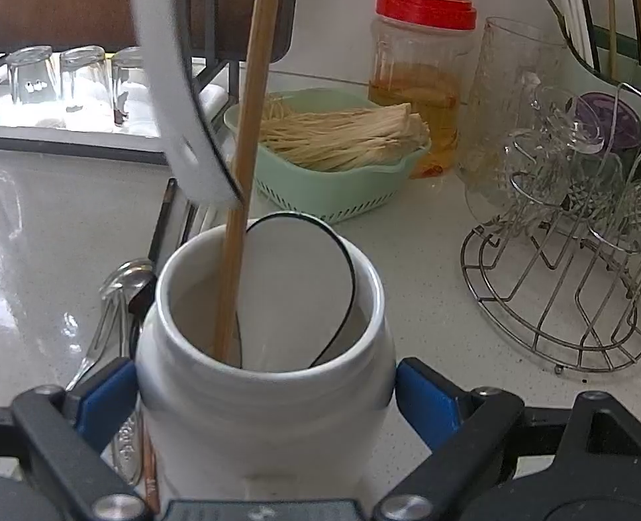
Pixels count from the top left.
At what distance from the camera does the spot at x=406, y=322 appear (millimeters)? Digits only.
317
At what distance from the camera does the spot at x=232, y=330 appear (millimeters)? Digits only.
147
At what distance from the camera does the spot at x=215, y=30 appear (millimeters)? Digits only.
415
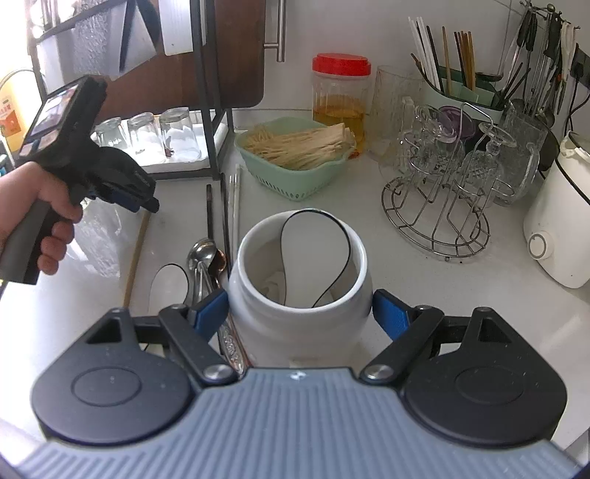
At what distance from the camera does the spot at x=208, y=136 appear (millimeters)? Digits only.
349
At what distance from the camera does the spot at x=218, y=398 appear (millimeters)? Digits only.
46
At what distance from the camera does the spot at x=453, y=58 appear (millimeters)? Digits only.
379
